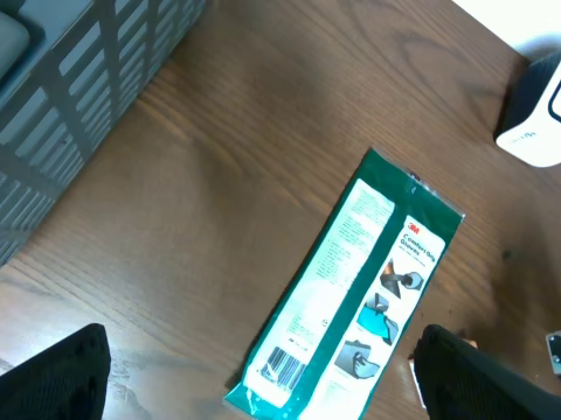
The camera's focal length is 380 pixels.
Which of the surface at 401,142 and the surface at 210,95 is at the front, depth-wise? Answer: the surface at 210,95
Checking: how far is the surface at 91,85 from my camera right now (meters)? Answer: 0.187 metres
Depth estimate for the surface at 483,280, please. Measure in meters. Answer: 0.465 metres
